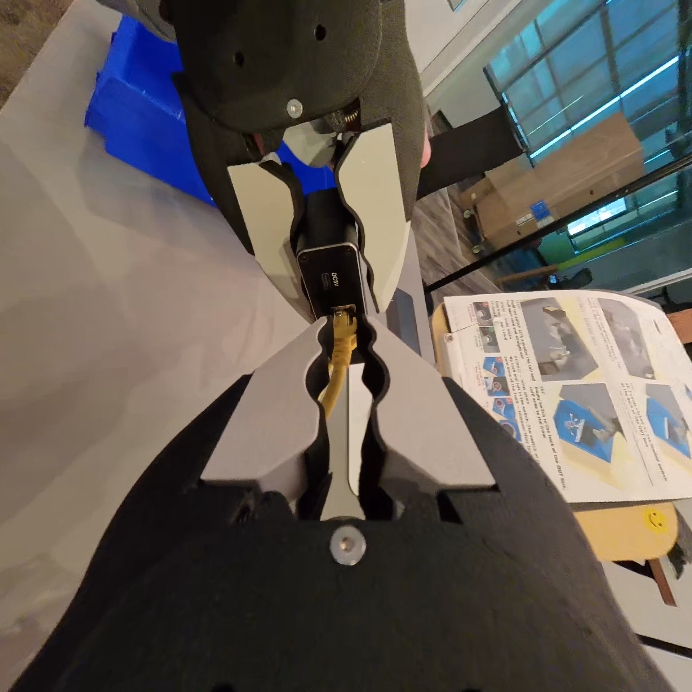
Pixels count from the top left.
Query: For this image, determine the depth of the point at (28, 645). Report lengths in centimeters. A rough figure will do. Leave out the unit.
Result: 20
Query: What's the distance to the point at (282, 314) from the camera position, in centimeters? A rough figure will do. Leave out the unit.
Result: 44
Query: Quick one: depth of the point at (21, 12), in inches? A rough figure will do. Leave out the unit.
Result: 37
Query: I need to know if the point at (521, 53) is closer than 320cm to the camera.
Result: No.
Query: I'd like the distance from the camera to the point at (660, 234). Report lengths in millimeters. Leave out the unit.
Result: 3713
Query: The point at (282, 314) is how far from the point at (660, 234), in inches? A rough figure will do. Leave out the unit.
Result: 214
